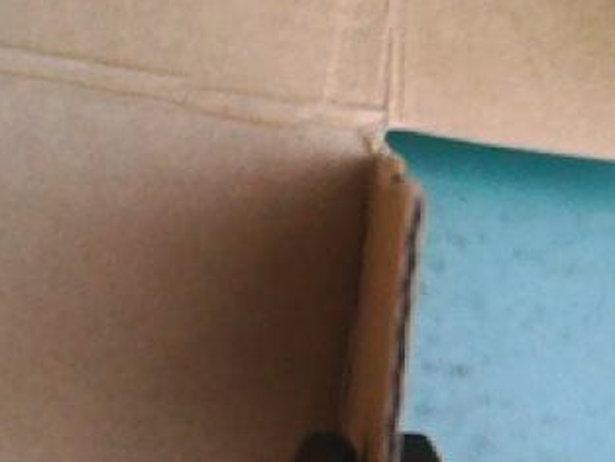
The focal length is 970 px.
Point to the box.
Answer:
(26, 258)

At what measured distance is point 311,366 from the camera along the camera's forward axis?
0.175m

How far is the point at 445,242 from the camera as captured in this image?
195mm

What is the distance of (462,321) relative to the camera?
0.196 meters

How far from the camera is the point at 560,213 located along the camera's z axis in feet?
0.673

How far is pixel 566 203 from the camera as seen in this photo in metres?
0.206
